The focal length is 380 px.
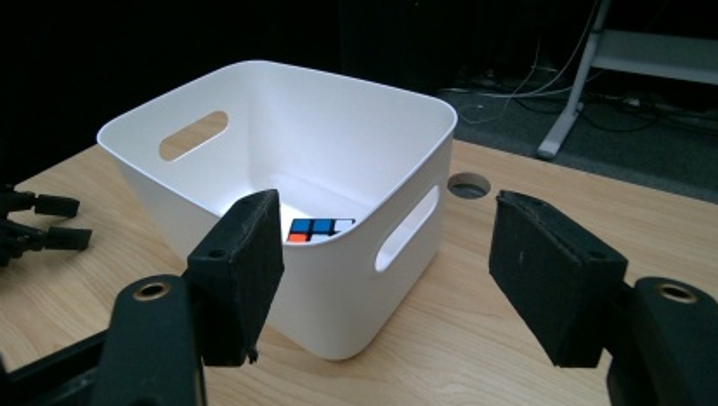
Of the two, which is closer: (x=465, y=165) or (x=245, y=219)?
(x=245, y=219)

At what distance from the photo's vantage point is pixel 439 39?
5.832 ft

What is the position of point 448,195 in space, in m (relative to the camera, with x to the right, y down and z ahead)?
(0.103, -0.009, 0.436)

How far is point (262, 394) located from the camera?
28.2cm

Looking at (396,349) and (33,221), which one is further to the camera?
(33,221)

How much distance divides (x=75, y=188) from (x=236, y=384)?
0.40m

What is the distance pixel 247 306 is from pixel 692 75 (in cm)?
194.1

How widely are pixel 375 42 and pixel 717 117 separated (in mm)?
1508

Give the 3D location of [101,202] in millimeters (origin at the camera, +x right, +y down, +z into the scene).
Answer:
(-333, -1, 480)

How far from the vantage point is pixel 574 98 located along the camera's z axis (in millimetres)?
1639

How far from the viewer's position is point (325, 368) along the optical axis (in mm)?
293

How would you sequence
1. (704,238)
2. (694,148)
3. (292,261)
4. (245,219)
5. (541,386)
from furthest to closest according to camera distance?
(694,148)
(704,238)
(541,386)
(292,261)
(245,219)

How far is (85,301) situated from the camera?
14.28 inches

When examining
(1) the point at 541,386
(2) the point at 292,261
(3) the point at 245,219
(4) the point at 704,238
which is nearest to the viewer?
(3) the point at 245,219

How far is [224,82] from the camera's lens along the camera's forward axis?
39.1cm

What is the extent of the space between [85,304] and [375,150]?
319 mm

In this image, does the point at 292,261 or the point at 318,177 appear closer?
the point at 292,261

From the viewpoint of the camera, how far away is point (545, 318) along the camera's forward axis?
8.0cm

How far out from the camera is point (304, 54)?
128.4 centimetres

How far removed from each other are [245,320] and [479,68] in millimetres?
2265

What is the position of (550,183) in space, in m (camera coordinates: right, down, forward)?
(0.222, -0.023, 0.437)

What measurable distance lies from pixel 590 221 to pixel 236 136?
39.1 cm

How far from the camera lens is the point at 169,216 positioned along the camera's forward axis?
287mm
